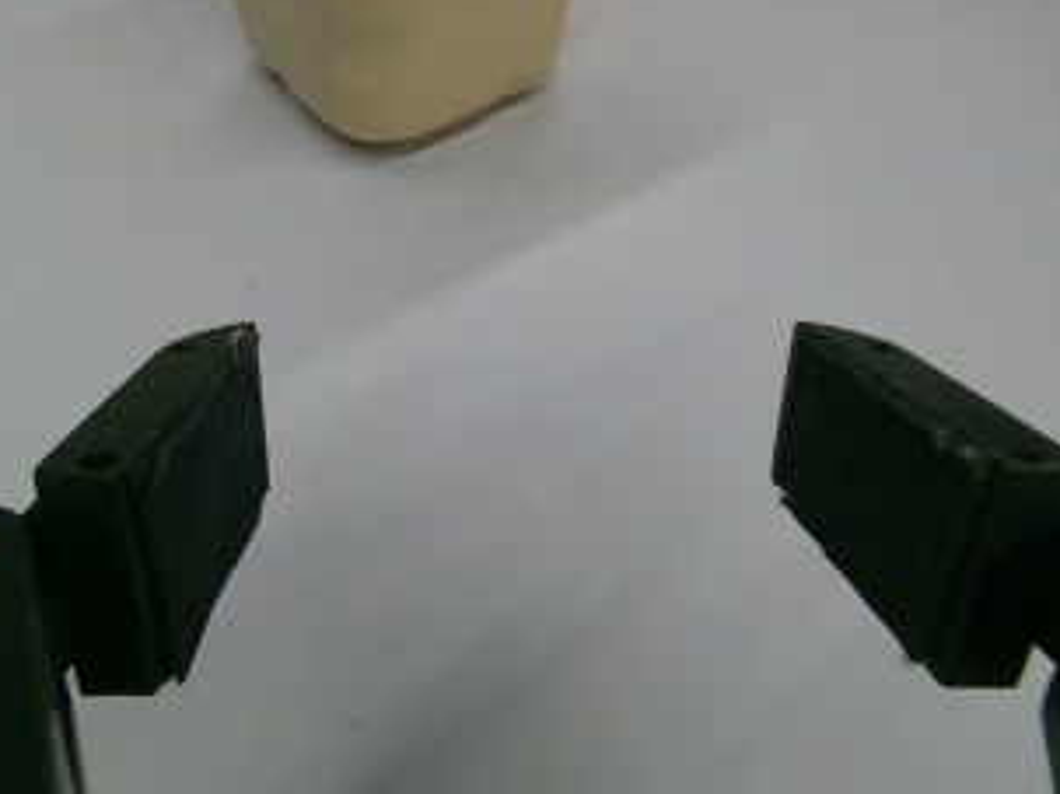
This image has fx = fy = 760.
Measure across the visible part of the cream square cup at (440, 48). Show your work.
Real size ≈ 9.3 cm
Opposite edges: (253, 48), (557, 48)
Size in the image = 557 − 253 = 304 px
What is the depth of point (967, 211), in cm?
22.5
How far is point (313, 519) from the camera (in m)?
0.159
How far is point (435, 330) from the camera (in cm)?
18.9
